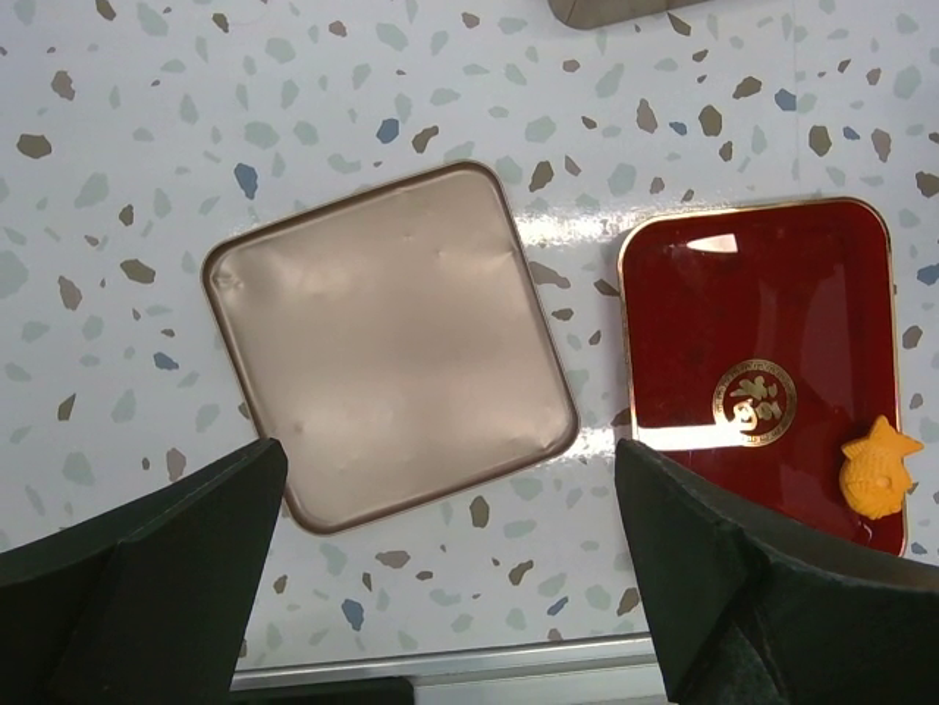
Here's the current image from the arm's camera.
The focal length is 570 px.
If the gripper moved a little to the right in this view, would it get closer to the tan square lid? no
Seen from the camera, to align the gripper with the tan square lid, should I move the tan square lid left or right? right
